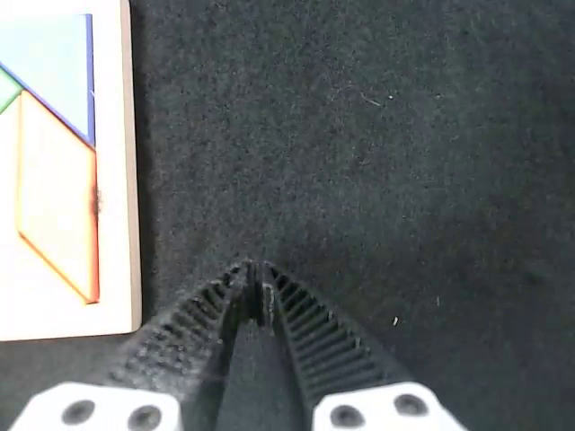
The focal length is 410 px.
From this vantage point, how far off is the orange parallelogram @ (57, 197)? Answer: 13.9 cm or so.
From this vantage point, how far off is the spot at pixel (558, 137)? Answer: 13.6 cm or so.
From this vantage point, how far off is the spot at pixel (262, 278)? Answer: 11.9 cm or so.
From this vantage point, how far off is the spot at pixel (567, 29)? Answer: 13.9 cm or so.
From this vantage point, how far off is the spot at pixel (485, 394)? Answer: 13.0 cm or so.
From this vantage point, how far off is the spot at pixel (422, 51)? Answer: 14.2 cm or so.
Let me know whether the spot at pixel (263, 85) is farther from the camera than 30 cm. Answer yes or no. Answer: No
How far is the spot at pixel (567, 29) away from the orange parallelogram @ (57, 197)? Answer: That's roughly 18.3 cm.
